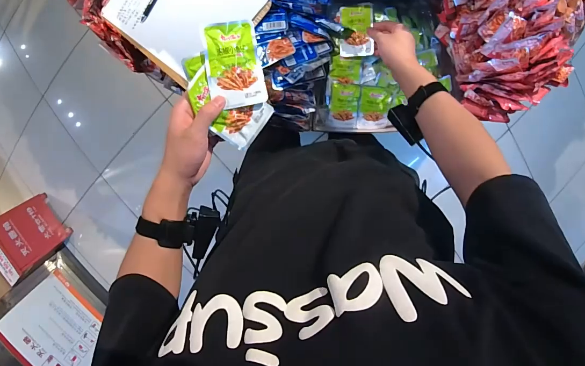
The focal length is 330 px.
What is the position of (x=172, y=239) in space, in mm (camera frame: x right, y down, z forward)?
(-151, 74, 397)

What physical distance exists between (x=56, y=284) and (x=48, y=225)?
1.129 feet

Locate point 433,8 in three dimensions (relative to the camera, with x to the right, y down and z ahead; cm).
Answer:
(30.5, -35.7, 58.0)

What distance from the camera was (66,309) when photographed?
1.464m

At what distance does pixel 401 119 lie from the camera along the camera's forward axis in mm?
500

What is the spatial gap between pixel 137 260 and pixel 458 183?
413 mm

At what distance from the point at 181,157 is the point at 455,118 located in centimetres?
34.8

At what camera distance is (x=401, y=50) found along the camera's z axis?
18.91 inches

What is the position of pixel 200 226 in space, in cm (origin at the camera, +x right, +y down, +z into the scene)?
(-11.9, 5.8, 42.1)

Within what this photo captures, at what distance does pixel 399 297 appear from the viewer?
0.748 ft

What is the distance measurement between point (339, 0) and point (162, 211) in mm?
532

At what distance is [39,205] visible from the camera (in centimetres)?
152.8

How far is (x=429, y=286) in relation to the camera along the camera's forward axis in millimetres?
233

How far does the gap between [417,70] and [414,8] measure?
9.75 inches

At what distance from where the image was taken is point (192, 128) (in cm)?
36.3

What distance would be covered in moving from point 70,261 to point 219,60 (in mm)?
2014

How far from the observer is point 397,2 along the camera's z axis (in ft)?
1.957

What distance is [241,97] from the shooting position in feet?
1.261
